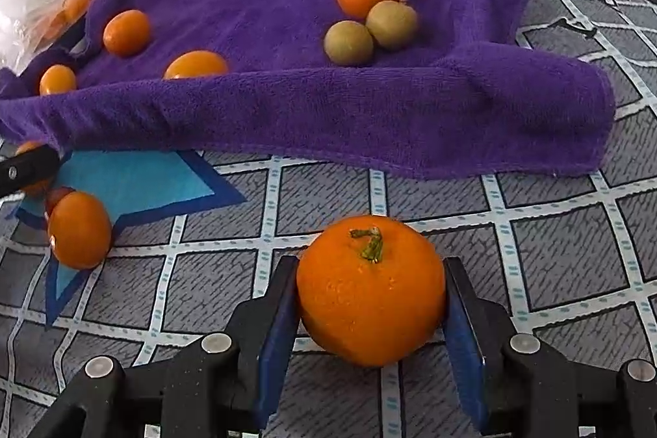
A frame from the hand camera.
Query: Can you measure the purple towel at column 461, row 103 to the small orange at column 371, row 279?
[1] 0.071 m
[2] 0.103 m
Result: [1] 0.071 m
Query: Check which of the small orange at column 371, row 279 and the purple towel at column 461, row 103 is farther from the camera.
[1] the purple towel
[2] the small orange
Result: [1] the purple towel
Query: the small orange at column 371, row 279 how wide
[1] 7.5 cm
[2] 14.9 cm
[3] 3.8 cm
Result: [3] 3.8 cm
